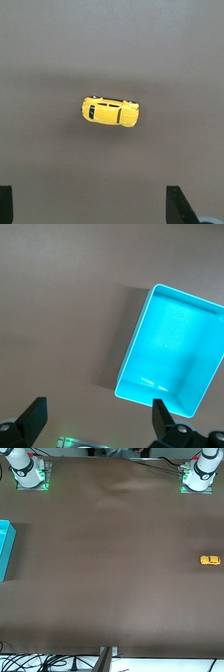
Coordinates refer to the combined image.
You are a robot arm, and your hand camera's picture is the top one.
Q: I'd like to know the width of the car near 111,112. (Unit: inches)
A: about 1.9 in
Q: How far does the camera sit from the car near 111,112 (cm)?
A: about 46.5 cm
